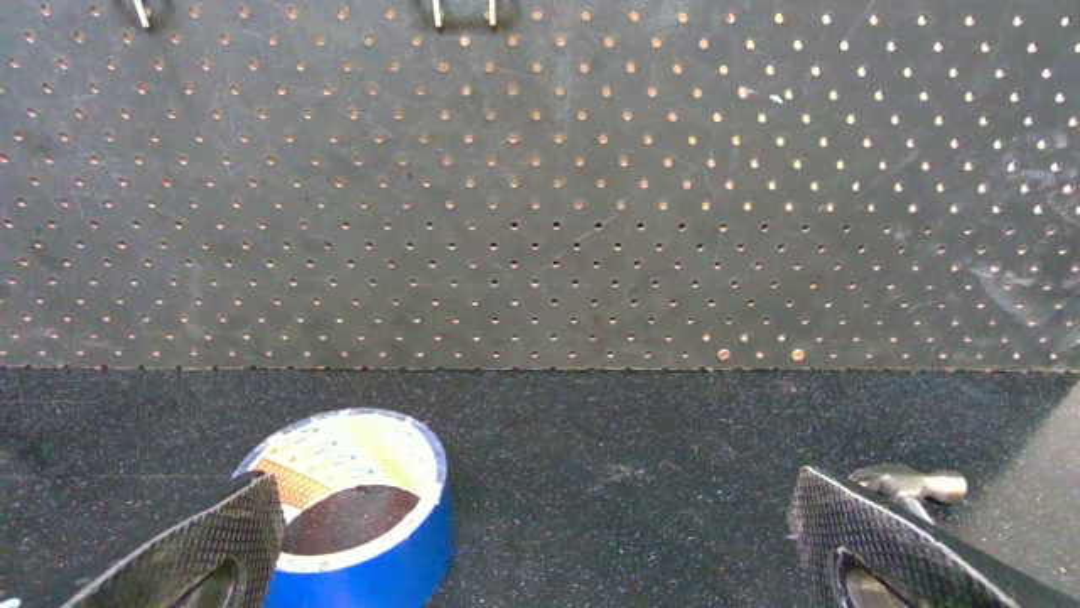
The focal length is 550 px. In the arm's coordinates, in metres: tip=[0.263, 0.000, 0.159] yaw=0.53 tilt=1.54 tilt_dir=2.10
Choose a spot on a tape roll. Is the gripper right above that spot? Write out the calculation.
Tape roll: pixel (350, 450)
Spot straight below the gripper: below the image
Error right in the image ≈ -0.096 m
Error up in the image ≈ 0.134 m
Image right, in the arm's axes = (cos(yaw), sin(yaw)) = (cos(0.53), sin(0.53)) = (0.863, 0.506)
Image up, in the arm's axes = (-sin(yaw), cos(yaw)) = (-0.506, 0.863)
Move = error right × image right + error up × image up = -0.096 × (0.863, 0.506) + 0.134 × (-0.506, 0.863) = (-0.151, 0.067) m
New position = tip + move = (0.263, 0.000) + (-0.151, 0.067) = (0.112, 0.067) m
Distance to move = √((-0.151)² + 0.067²) = 0.165 m
Lined up (within 0.02 m)? 0.165 ≥ 0.02, so no
